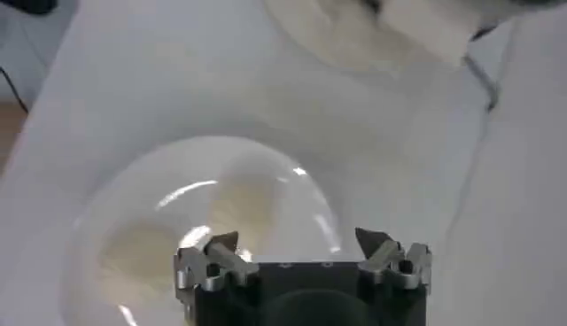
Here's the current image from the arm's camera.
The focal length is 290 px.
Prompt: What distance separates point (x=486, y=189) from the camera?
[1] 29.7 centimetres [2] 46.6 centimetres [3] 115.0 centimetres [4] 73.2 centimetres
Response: 2

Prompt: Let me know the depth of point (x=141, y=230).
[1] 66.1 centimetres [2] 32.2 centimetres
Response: 2

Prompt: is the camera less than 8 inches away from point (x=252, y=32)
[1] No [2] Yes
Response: 1

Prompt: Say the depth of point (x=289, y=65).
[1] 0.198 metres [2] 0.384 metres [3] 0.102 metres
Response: 2

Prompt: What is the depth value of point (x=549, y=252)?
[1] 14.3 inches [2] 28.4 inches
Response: 1

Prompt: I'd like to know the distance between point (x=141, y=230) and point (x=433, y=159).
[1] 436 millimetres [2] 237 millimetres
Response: 1

